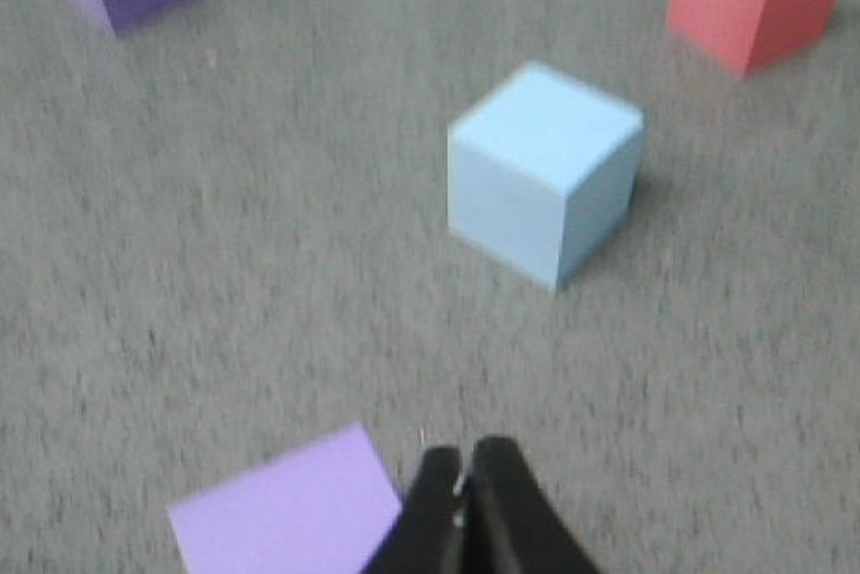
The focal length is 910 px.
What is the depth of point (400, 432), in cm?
34.9
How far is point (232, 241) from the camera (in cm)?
41.2
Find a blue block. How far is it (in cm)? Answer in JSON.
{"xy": [544, 154], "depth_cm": 36.4}
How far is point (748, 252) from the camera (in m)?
0.409
